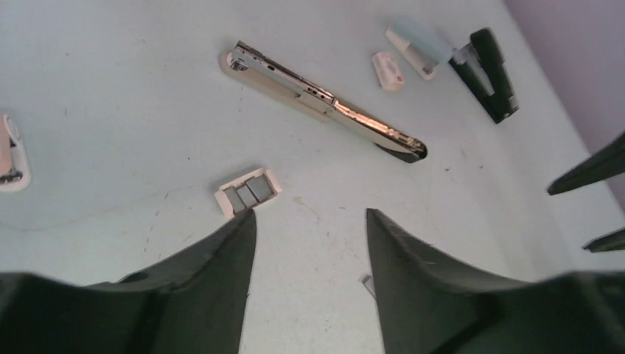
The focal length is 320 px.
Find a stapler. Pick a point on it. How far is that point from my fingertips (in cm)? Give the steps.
Where the fingertips would meet: pixel (310, 216), depth ≈ 14.9 cm
Stapler: pixel (248, 66), depth ≈ 37.8 cm
Forward = object depth − fingertip depth = 37.8 − 14.9 = 22.9 cm
Right of the fingertips ≈ -7.7 cm
Down from the fingertips ≈ -15.1 cm
Distance = √(forward² + right² + down²) = √(22.9² + (-7.7)² + (-15.1)²) = 28.5 cm
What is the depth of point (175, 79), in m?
0.358
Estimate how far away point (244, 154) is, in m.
0.358
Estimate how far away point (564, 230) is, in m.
0.510
